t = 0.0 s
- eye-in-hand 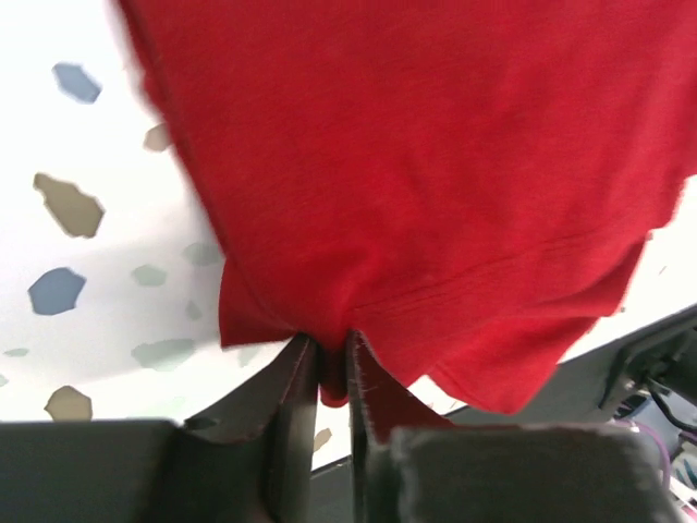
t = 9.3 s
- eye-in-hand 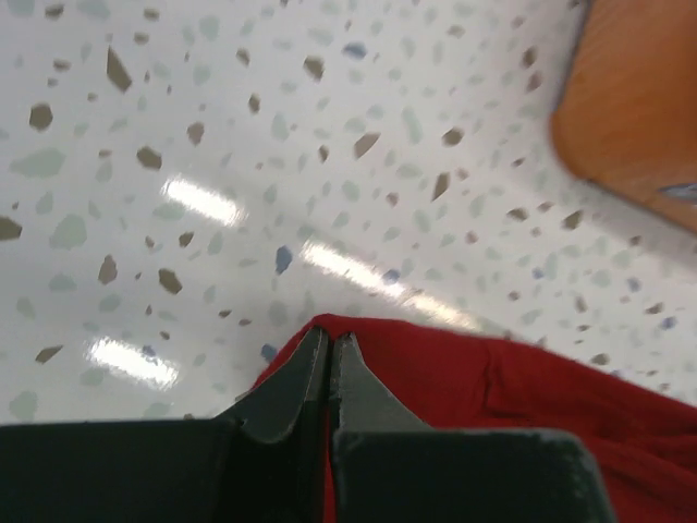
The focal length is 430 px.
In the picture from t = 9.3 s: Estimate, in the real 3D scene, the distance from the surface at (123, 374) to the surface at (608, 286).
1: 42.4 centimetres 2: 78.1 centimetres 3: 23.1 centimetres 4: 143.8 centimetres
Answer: 1: 42.4 centimetres
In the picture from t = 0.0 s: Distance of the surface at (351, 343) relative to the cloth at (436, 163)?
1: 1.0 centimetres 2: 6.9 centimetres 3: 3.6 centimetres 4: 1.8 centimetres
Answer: 2: 6.9 centimetres
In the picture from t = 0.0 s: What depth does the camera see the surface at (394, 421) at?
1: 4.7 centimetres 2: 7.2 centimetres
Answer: 2: 7.2 centimetres
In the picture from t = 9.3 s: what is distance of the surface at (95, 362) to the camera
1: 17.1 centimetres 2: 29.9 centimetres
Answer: 2: 29.9 centimetres
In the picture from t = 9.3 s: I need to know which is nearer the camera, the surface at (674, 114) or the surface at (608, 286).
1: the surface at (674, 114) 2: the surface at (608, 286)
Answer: 1: the surface at (674, 114)
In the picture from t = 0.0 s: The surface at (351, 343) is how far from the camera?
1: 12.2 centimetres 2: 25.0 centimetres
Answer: 1: 12.2 centimetres
